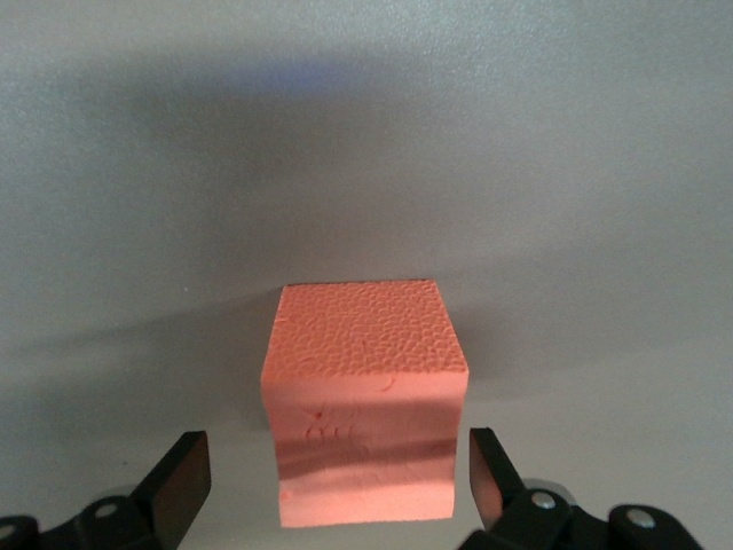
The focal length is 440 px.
From where this photo was taken, how far away is the orange block near (365, 394)? -> approximately 12.5 cm
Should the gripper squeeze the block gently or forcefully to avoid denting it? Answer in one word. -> Gently
Distance of the point at (247, 266) from the lens? -> approximately 17.6 cm
What depth does the camera see the point at (144, 343) at? -> approximately 18.9 cm
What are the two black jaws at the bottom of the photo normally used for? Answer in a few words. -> Gripping and holding objects
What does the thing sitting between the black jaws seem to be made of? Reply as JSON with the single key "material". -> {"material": "foam"}
